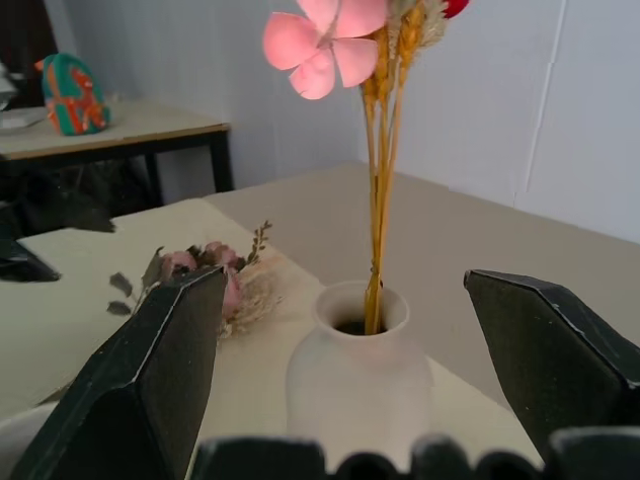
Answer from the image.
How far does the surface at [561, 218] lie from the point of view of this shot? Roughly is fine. 60 centimeters
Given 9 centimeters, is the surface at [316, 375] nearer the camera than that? nope
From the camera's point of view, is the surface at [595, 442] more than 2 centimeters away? yep
